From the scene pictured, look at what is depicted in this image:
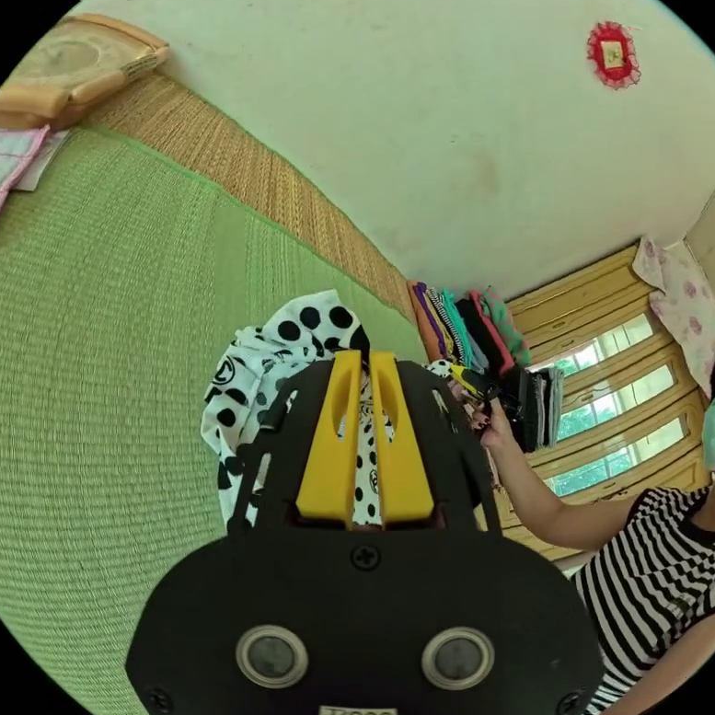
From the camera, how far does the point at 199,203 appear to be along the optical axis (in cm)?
28.7

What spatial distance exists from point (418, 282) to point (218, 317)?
0.95 metres

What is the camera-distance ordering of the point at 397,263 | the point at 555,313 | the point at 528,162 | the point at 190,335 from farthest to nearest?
the point at 555,313, the point at 397,263, the point at 528,162, the point at 190,335

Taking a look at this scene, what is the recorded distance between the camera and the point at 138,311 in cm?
19.5

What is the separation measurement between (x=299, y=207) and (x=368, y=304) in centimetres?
29.0

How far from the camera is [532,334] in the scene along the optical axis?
147.1cm

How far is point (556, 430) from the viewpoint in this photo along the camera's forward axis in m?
1.05

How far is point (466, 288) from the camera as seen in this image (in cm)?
135.5

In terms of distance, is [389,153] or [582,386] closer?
[389,153]

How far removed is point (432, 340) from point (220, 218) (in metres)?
0.82

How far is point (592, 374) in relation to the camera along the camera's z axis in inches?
48.53

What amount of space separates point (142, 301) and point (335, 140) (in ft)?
1.95

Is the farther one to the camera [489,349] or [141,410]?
[489,349]

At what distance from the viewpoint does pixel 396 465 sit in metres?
0.07

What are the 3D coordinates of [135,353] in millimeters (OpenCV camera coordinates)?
(-199, -4, 183)

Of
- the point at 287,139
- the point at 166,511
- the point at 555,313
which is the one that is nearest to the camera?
the point at 166,511

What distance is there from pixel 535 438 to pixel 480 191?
3.751ft

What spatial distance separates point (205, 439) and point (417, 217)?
0.90m

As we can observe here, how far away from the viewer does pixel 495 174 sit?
2.172 ft

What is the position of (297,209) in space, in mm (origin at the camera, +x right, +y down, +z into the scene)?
(-135, -330, 519)

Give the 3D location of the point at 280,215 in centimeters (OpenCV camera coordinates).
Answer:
(-15.2, -27.6, 45.3)

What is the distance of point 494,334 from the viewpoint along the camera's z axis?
1207 mm

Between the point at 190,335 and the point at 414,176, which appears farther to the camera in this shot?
the point at 414,176
